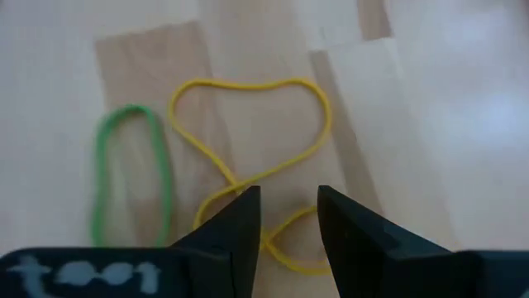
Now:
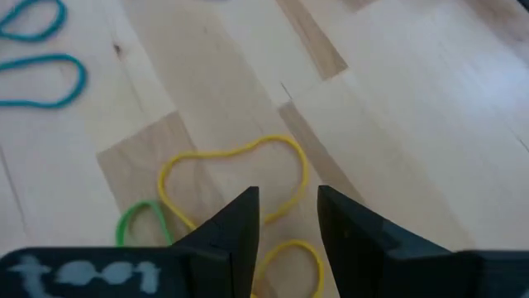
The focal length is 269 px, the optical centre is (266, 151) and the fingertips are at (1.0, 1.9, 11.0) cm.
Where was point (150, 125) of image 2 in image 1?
[167, 26]
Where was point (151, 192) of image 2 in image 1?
[154, 105]
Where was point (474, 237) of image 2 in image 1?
[463, 230]
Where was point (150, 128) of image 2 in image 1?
[165, 31]
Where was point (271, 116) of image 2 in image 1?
[300, 58]
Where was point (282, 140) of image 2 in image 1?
[307, 87]
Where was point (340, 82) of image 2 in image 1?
[381, 47]
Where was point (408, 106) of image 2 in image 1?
[440, 93]
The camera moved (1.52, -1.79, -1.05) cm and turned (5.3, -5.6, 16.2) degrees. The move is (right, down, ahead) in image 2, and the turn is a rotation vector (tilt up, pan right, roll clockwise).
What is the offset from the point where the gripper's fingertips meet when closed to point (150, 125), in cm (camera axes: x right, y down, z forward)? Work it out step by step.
Match in image 1: (167, 26)
Lens distortion: small
Corrected for the turn = (167, 26) rotated by (-5.3, 5.6, -16.2) degrees = (173, 85)
Disparity in y = 85 - 125 = -40 px
Pixels from centre = 85 - 151 = -66 px
Depth = (focal length * move down - pixels from centre * move ahead) / disparity = (269 * (-1.79) - (-66) * (-1.05)) / (-40) = (-481.51 - 69.3) / (-40) = -550.81 / (-40) = 13.8 cm
Right of the camera = (x - centre x) * depth / focal length = (150 - 266) * 13.8 / 269 = -6.0 cm
Down from the camera = (y - centre y) * depth / focal length = (125 - 151) * 13.8 / 269 = -1.3 cm
From the fingertips = (right, down, depth) - fingertips = (-6.0, -1.3, 13.8) - (1.0, 1.9, 11.0) = (-7.0, -3.2, 2.8) cm
Between the fingers? no
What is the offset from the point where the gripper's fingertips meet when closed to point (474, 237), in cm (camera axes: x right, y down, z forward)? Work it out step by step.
Match in image 1: (463, 230)
Lens distortion: small
Corrected for the turn = (463, 230) rotated by (-5.3, 5.6, -16.2) degrees = (532, 196)
Disparity in x = 532 - 474 = 58 px
Pixels from centre = 532 - 266 = 266 px
Depth = (focal length * move right - pixels from centre * move ahead) / disparity = (269 * 1.52 - 266 * (-1.05)) / 58 = (408.88 - (-279.3)) / 58 = 688.18 / 58 = 11.9 cm
Right of the camera: about 9.4 cm
Down from the camera: about 3.9 cm
From the fingertips = (right, down, depth) - fingertips = (9.4, 3.9, 11.9) - (1.0, 1.9, 11.0) = (8.4, 2.0, 0.9) cm
Between the fingers? no
